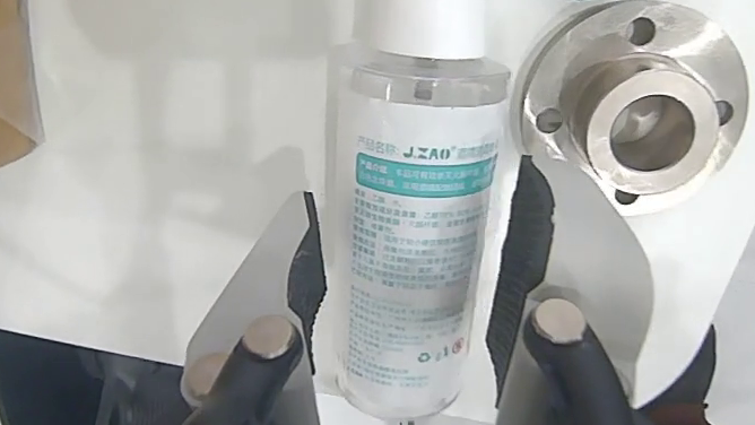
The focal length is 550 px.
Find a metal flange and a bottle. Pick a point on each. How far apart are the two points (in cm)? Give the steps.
Metal flange: pixel (638, 90), depth ≈ 12.1 cm
Bottle: pixel (417, 95), depth ≈ 10.6 cm
Offset across the image ≈ 5.0 cm
Depth offset = 12.1 - 10.6 = 1.5 cm
Distance = √(offset across the image² + depth offset²) = √(5.0² + 1.5²) = 5.2 cm
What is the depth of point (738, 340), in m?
0.858
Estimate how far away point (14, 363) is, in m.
0.592
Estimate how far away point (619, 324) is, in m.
0.091
